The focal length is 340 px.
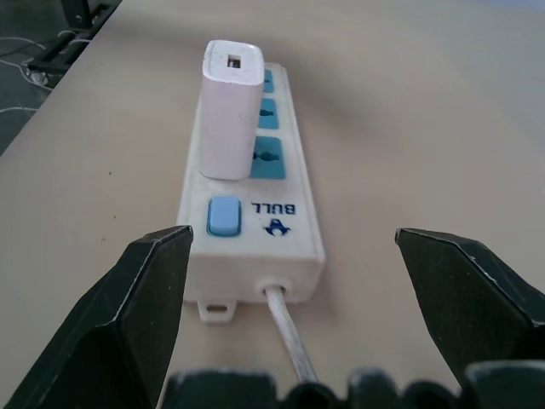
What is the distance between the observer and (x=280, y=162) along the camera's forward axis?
16.7 cm

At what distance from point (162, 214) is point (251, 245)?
73 mm

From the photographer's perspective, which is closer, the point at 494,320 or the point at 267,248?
the point at 494,320

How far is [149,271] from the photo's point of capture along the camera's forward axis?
69 mm

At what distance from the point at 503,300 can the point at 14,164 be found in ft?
0.752

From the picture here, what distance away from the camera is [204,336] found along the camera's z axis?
13.9 cm

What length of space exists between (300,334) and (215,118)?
0.097 m

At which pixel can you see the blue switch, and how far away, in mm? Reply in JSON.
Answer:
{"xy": [223, 216], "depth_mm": 132}

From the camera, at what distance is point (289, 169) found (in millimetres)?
165

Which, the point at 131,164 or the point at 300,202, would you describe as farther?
the point at 131,164

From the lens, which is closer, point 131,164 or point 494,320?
point 494,320

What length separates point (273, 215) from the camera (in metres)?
0.142

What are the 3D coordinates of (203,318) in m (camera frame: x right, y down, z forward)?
(-0.028, 0.049, 0.144)

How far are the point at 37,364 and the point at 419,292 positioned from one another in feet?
0.288

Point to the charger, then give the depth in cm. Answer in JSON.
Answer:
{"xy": [229, 110], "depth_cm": 12.7}

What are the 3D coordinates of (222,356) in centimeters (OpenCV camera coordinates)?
(-1.8, 6.2, 13.5)

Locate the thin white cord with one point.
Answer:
(285,338)

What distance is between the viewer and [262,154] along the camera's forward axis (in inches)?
6.69

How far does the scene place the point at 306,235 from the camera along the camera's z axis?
0.137 meters

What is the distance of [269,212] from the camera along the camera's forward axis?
0.466ft
